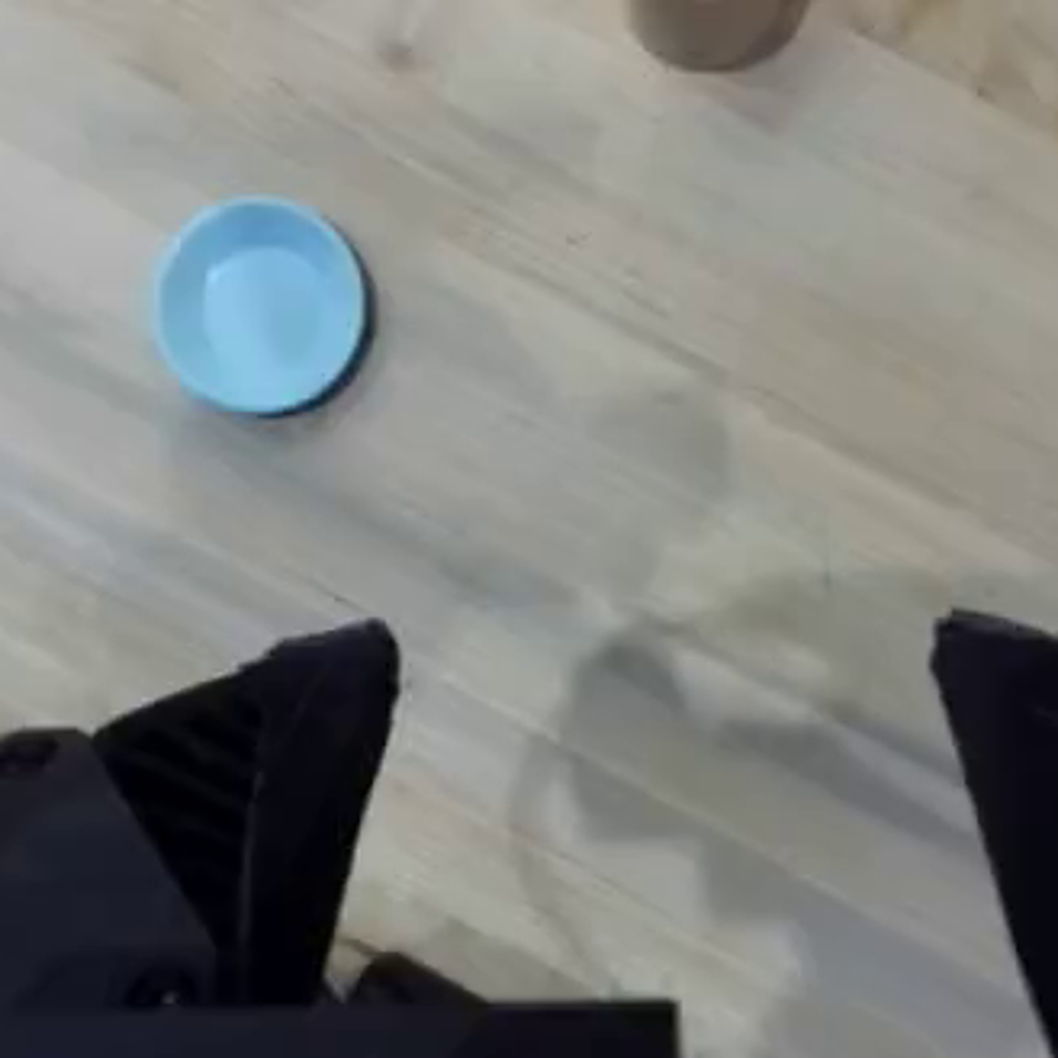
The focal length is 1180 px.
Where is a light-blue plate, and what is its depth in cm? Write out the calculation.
Pixel: (262, 310)
Edges: (262, 197), (262, 413)
Span in pixels = 413 - 197 = 216 px
Actual span ≈ 7.9 cm
Distance from the camera = focal length × actual span / span in pixels = 1180 × 7.9 / 216 = 43.2 cm
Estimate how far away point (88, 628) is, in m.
0.45
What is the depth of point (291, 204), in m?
0.43
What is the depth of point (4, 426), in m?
0.45
